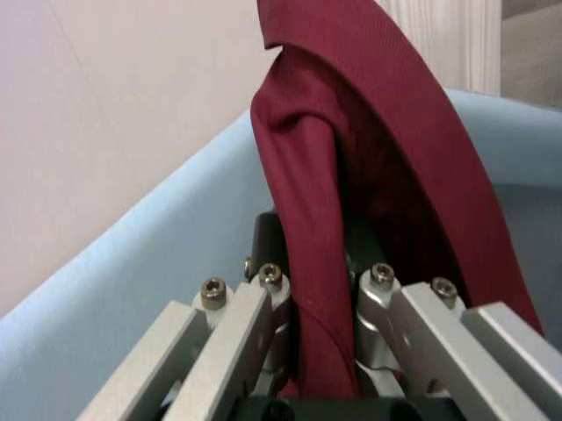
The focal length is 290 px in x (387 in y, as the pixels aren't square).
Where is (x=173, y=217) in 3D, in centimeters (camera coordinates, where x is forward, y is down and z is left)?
(58.9, 0.9, 21.6)

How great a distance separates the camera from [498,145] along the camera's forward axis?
676mm

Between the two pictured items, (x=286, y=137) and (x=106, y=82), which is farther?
(x=106, y=82)

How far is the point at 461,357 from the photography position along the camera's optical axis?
0.064 meters

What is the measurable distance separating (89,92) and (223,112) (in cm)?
33.6

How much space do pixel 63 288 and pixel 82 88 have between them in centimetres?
30.8

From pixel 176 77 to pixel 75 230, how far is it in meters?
0.354

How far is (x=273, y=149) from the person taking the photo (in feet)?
0.397

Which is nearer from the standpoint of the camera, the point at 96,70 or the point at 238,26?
the point at 96,70

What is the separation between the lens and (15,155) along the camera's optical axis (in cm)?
51.3

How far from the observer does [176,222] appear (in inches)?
23.25

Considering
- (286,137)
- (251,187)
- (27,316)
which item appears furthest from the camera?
(251,187)

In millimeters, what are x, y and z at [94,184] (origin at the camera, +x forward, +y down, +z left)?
(613, -43, 396)

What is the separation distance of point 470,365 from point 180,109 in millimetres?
771

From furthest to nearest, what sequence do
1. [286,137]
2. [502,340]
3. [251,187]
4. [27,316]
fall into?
[251,187]
[27,316]
[286,137]
[502,340]

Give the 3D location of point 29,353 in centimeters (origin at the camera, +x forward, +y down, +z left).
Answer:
(46.5, 17.4, 40.7)

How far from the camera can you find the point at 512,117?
0.656 meters

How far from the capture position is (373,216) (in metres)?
0.134

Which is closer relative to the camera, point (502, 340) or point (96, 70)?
point (502, 340)

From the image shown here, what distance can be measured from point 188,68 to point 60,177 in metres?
0.354

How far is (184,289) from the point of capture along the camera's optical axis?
1.955ft

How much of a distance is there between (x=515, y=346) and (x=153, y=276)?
58.1 cm

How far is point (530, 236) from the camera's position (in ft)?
1.885
